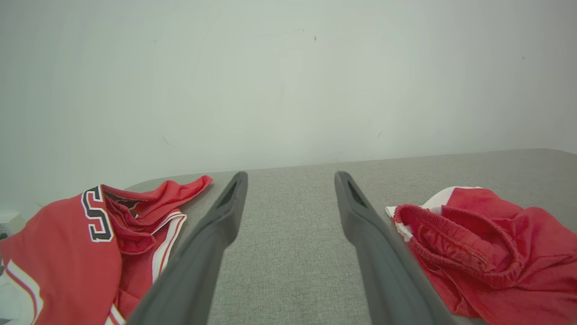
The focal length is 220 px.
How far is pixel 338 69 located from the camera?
1.657ft

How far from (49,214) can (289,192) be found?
0.28m

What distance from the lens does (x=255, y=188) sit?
0.36 m

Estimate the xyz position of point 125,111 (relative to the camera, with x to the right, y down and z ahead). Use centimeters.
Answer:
(-38.1, -10.7, 51.1)

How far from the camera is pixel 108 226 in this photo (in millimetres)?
211

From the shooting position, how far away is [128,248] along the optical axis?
0.23 meters

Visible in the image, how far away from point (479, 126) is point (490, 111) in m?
0.04

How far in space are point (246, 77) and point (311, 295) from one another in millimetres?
446

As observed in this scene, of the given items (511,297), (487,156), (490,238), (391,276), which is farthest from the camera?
(487,156)

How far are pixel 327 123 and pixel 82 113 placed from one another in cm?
59.0

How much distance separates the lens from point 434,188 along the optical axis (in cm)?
33.1

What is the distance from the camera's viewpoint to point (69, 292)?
18.5 centimetres

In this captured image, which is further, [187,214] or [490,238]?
[187,214]

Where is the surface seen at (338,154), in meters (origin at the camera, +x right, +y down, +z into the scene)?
(0.141, -0.005, 0.592)

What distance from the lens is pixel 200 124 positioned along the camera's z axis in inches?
21.09

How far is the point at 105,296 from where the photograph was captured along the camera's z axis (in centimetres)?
18.7

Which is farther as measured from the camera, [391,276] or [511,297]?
[511,297]

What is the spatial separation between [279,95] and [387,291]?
499 mm

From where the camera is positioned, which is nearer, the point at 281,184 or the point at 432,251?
the point at 432,251

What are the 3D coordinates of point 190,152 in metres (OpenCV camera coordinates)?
(-0.246, -0.010, 0.562)

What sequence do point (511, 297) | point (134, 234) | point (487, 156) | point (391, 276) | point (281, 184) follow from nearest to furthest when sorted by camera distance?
point (391, 276)
point (511, 297)
point (134, 234)
point (281, 184)
point (487, 156)

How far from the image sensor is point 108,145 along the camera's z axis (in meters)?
0.54

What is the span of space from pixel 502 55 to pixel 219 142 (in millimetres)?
737
